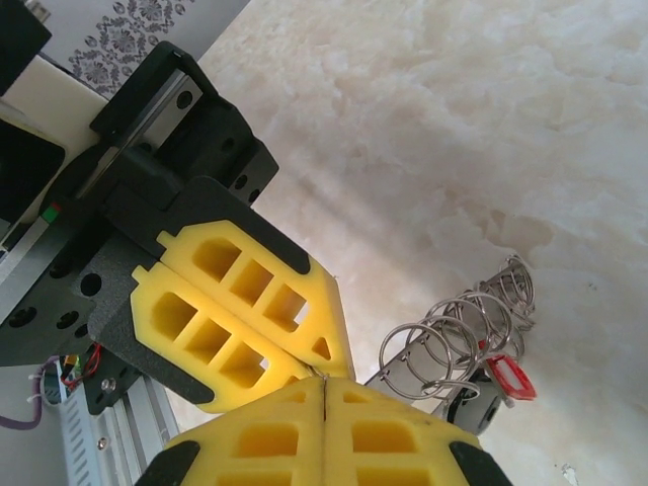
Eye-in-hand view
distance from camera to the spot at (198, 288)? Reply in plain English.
The z-distance from the camera to the spot at (198, 288) is 10.5 cm.
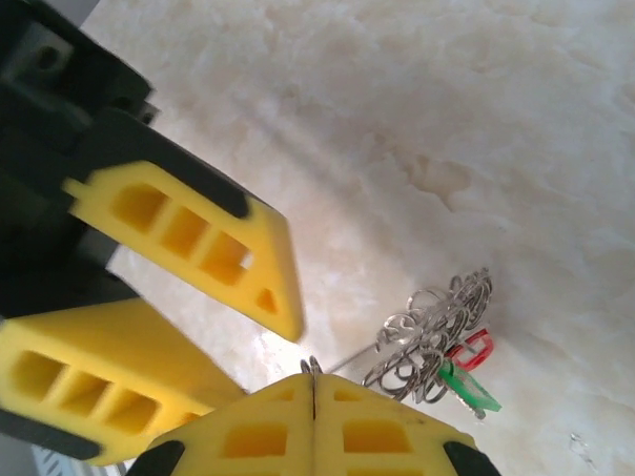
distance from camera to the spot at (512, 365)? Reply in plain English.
The z-distance from the camera to the spot at (512, 365) is 21.9 cm.
